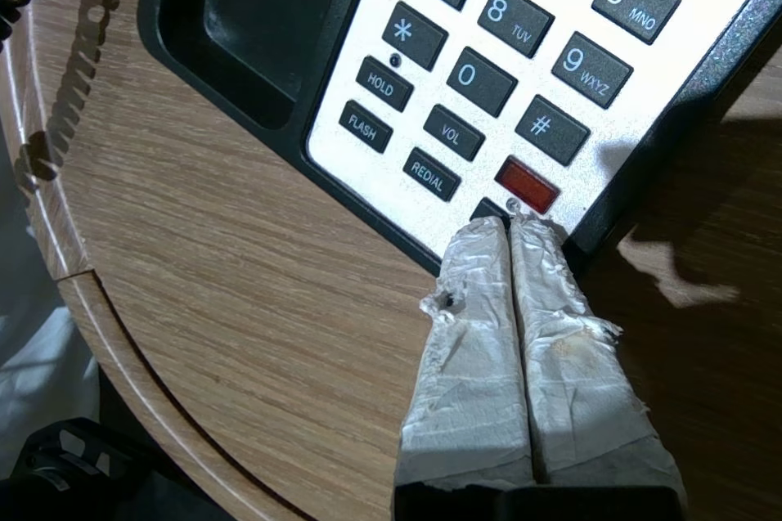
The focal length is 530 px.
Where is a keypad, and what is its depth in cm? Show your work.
Position in the image: (499, 85)
Edge pixels: (455, 64), (507, 99)
Size in pixels = sqrt((507 - 455)^2 + (99 - 64)^2) = 63 px
Real size ≈ 1.4 cm
Distance = focal length * real size / size in pixels = 530 * 1.4 / 63 = 11.8 cm
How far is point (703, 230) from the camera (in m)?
0.140
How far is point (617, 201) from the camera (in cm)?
11.2
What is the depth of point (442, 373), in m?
0.084
